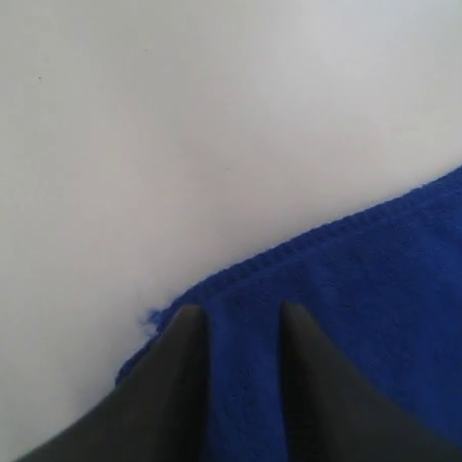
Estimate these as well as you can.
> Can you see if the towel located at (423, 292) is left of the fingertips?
No.
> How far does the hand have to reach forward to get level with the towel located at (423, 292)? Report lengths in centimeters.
5
